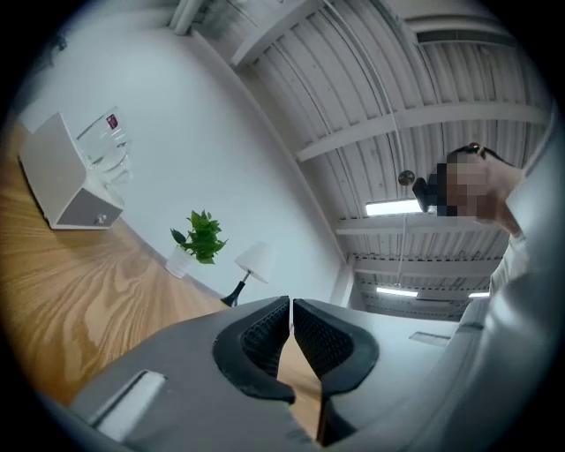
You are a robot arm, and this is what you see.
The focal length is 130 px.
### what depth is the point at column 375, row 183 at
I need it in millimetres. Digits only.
1904

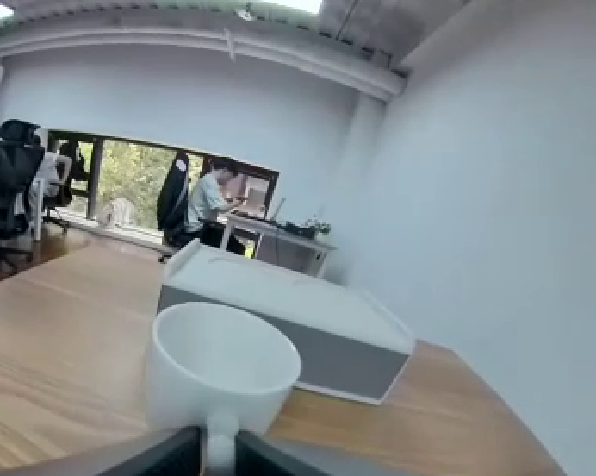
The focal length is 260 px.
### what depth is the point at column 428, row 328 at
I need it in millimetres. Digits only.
1391

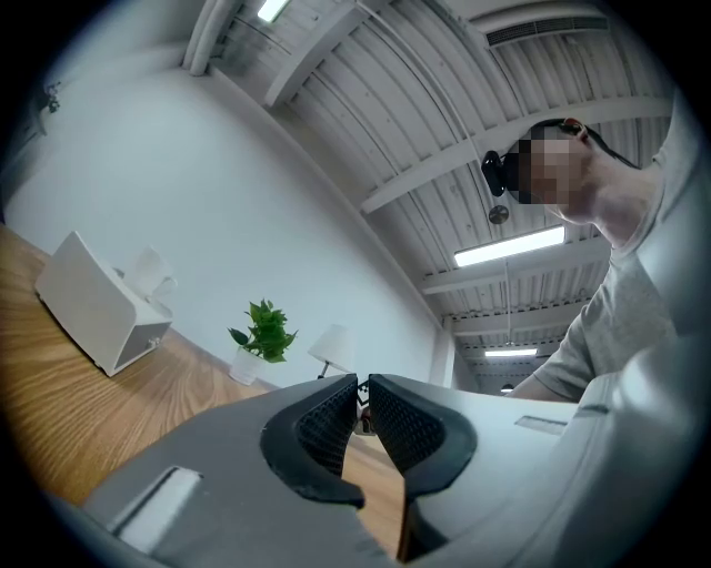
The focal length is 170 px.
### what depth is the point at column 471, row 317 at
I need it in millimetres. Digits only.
3209

